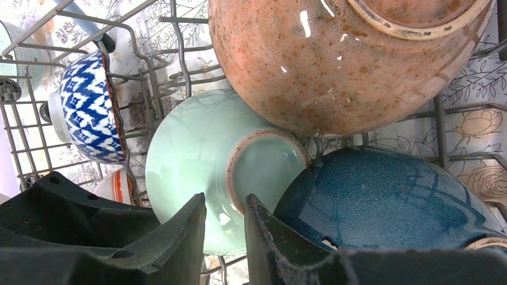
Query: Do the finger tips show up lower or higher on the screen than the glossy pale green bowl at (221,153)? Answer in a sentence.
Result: The finger tips are lower in the image.
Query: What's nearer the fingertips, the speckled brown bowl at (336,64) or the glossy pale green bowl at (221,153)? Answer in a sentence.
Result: The glossy pale green bowl is nearer.
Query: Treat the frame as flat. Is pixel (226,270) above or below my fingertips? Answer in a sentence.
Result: In the frame, pixel (226,270) is below the fingertips.
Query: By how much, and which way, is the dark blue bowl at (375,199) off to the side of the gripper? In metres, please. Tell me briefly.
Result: About 0.062 m right, I think.
